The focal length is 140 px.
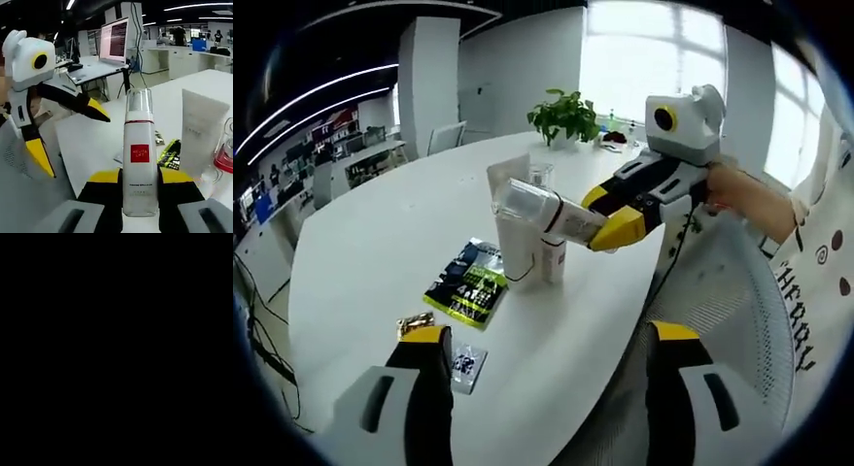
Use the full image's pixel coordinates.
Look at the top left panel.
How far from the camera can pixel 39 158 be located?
0.148m

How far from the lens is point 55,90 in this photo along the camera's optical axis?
0.217 meters

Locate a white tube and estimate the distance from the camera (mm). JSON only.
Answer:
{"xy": [200, 126], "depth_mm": 135}

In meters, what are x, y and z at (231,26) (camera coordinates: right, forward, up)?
(3.963, 2.980, 3.226)

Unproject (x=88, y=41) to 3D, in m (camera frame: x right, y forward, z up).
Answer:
(-1.178, 4.729, 2.805)

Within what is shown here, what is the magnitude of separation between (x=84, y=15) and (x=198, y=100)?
0.858m

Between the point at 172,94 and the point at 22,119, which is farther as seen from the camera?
the point at 172,94

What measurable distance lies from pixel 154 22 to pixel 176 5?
1135 millimetres

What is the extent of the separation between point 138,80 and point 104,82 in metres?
1.264

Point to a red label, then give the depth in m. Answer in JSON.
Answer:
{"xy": [140, 153], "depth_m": 0.113}

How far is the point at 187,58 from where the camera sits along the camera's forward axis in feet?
7.512

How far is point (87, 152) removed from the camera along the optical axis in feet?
1.191

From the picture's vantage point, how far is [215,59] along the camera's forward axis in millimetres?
2084

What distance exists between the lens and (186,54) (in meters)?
2.269

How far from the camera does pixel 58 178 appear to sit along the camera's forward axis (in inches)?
11.76

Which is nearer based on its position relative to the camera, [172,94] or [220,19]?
[172,94]

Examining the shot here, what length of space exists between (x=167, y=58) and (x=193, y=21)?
2.577 m

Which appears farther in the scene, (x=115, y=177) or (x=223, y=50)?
(x=223, y=50)

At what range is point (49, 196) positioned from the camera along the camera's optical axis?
0.817 feet
